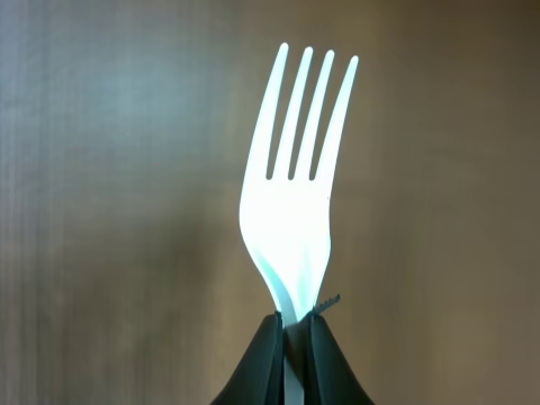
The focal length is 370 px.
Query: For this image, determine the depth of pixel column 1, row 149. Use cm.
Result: 16.3cm
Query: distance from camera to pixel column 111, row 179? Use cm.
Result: 17.9cm
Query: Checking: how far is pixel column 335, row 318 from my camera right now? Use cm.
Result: 22.8cm
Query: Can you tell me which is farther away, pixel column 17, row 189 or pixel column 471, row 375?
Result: pixel column 471, row 375
